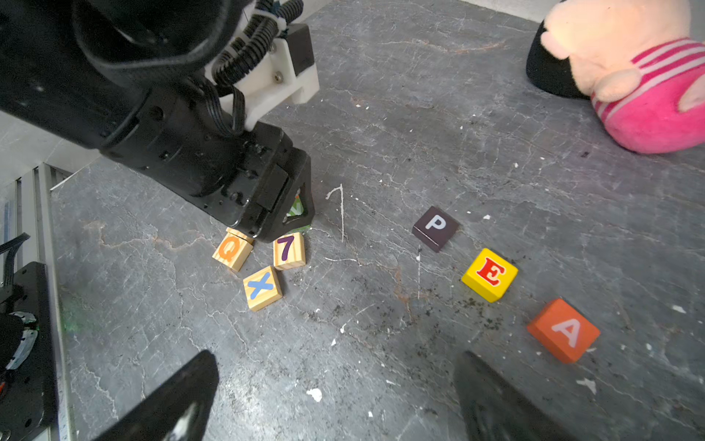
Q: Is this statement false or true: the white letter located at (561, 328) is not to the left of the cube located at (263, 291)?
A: True
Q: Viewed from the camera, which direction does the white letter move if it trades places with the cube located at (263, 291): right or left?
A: Left
